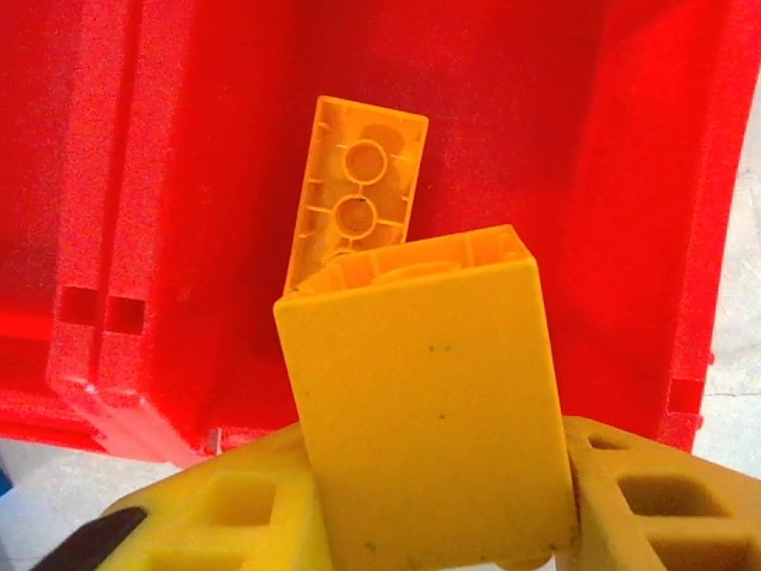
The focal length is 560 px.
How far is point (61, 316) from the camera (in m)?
0.105
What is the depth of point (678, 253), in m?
0.121
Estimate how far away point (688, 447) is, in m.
0.118
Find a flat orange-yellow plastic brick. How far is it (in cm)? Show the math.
Position in the image: (355, 189)
Edge pixels: (302, 193), (410, 214)
Apparent size = √((410 - 302)² + (214 - 193)²) = 110 px
True size ≈ 3.1 cm
Distance from the camera = focal length × true size / apparent size = 560 × 3.1 / 110 = 15.8 cm
